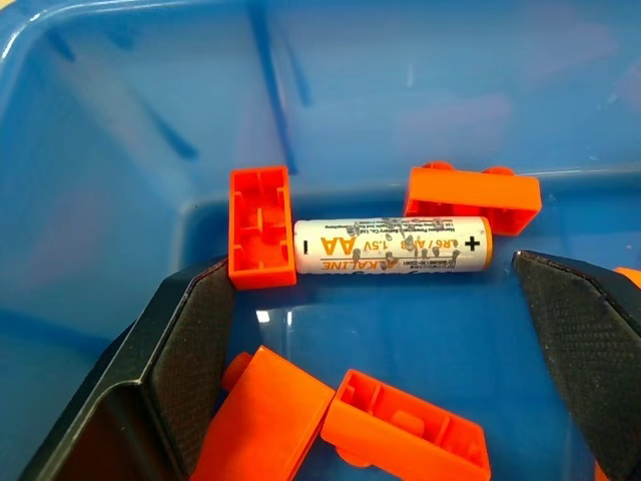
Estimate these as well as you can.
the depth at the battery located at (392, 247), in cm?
About 10.5 cm.
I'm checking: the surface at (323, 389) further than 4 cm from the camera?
Yes.
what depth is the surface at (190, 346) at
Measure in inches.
About 2.8 in.
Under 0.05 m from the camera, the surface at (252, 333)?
No.
